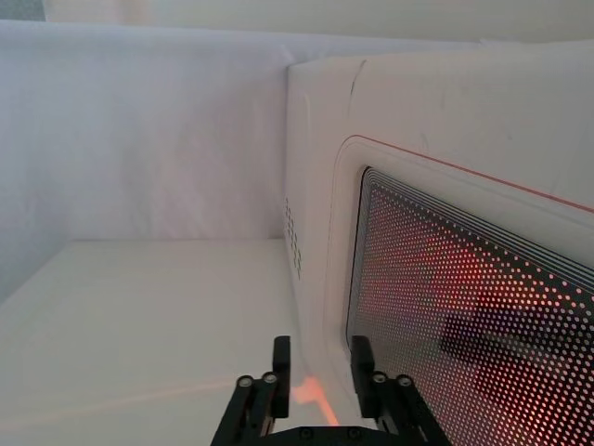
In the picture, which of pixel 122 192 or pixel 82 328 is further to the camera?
pixel 122 192

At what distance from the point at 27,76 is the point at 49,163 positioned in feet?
0.363

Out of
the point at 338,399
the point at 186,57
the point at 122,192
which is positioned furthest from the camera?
the point at 122,192

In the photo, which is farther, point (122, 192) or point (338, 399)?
point (122, 192)

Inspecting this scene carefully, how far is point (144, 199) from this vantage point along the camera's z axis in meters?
0.538

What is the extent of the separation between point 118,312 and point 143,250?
0.470 ft

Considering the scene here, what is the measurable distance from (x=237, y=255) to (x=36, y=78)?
13.53 inches

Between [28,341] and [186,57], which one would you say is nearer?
[28,341]

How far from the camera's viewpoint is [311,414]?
11.73 inches

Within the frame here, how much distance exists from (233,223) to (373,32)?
0.371m

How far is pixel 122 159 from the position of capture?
51.4 cm

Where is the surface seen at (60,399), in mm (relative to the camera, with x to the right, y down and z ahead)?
(-196, 143, 298)

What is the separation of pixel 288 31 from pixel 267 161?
203mm

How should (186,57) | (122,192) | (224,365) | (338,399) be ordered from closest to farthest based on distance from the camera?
(338,399)
(224,365)
(186,57)
(122,192)

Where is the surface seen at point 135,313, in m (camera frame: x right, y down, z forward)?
(-0.180, 0.099, 0.401)

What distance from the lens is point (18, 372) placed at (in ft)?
1.048

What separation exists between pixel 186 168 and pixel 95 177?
128 millimetres

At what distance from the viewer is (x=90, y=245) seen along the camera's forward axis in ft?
1.755

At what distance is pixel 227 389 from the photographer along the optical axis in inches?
12.57

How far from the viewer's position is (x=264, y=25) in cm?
54.8

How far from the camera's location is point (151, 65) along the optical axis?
0.474m

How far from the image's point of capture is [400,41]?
499 millimetres

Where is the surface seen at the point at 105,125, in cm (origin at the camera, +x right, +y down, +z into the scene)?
(-26.4, -13.2, 49.5)
